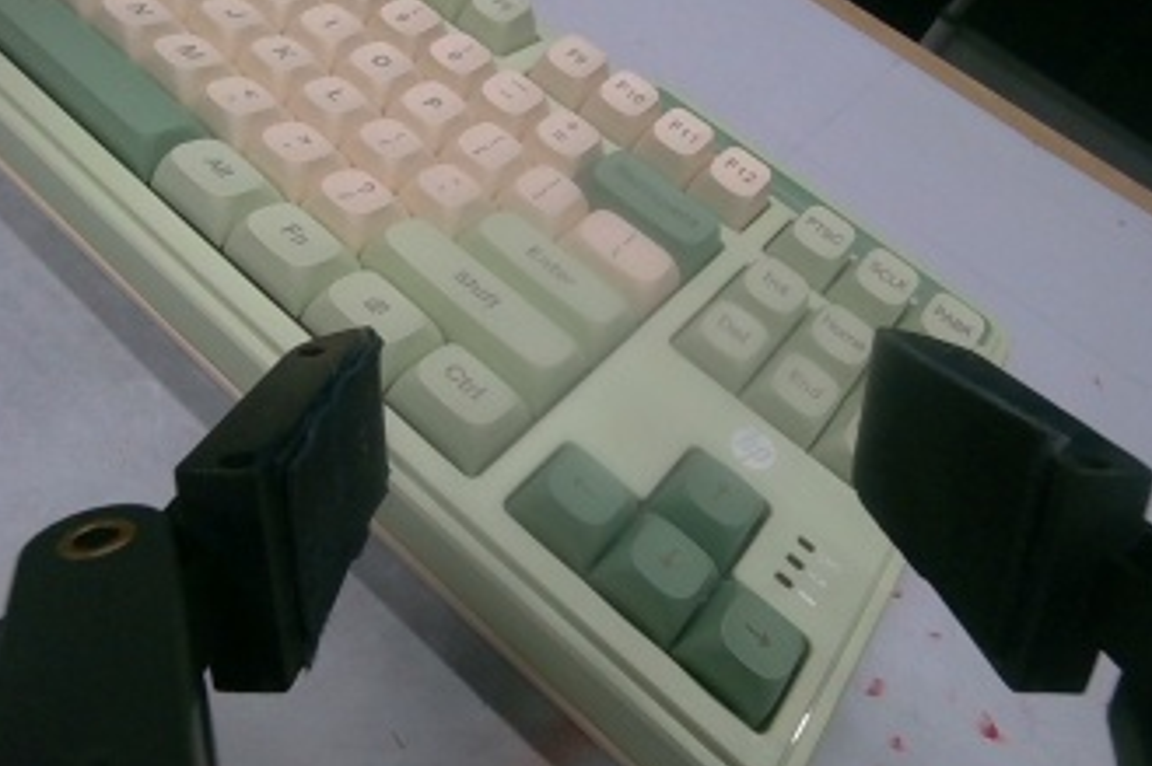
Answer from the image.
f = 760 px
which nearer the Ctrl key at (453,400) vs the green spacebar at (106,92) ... The Ctrl key
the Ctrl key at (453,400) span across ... 22 millimetres
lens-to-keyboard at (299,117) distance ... 179 millimetres
